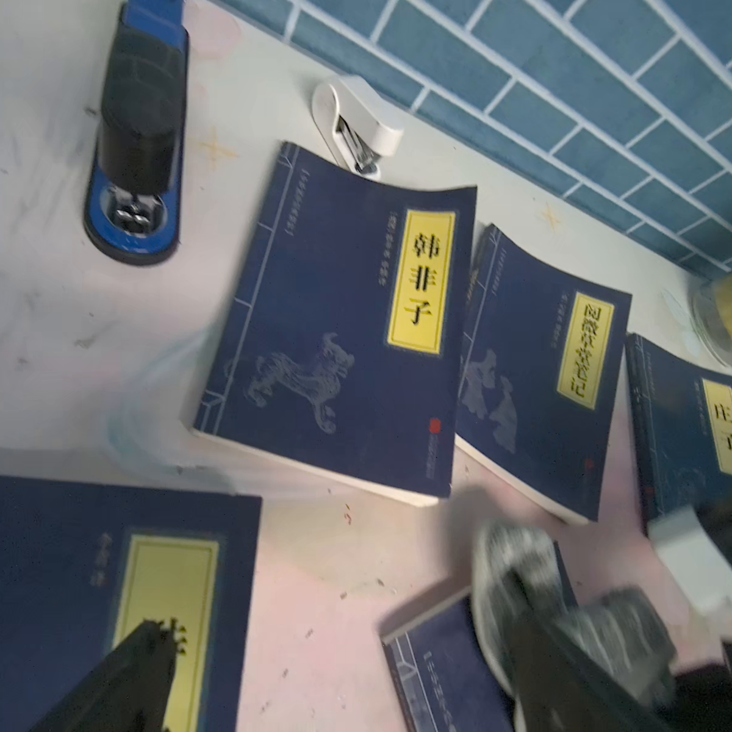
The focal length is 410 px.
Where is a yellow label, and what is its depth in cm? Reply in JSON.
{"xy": [426, 247], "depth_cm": 25.2}
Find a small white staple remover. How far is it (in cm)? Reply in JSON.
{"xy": [361, 123], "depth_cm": 25.5}
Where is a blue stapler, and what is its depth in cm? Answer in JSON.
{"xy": [133, 191], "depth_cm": 16.4}
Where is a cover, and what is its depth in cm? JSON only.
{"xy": [548, 321], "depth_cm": 31.2}
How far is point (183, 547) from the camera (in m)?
0.135
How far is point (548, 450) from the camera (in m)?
0.273
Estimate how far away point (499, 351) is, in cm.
28.5
